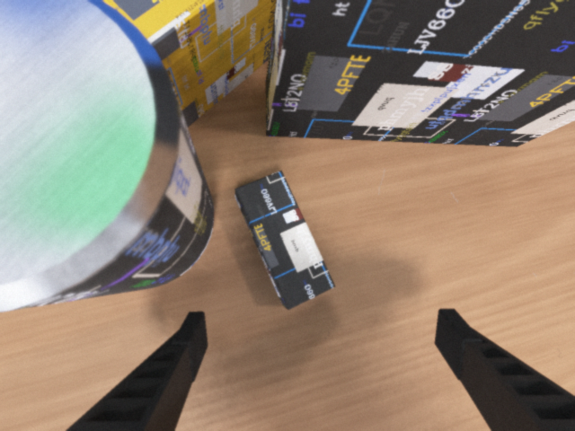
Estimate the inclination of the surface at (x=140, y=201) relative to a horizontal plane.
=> around 45 degrees
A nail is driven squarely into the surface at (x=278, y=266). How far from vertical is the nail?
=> around 0 degrees
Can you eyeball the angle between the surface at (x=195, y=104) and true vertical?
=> around 0 degrees
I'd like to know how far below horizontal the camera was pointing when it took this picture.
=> around 77 degrees
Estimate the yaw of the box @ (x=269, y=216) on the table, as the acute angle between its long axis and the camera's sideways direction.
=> around 65 degrees
